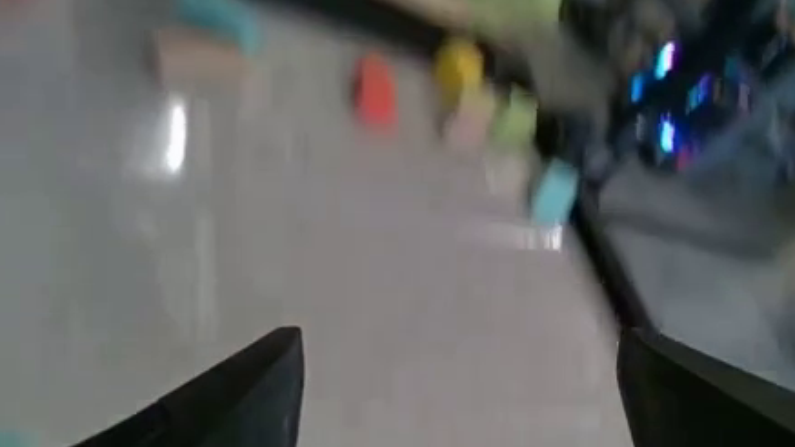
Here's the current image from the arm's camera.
In the image, is the teal block at <213, 9> down or up with respect to the red block at <375, 82>?
a: down
b: up
Answer:
b
Would going 0.2 meters forward leave the gripper's fingertips short of the teal block at <213, 9>?
a: Yes
b: No
Answer:
a
Is the teal block at <213, 9> to the right of the red block at <375, 82> or to the left of it, in the image?
a: right
b: left
Answer:
b
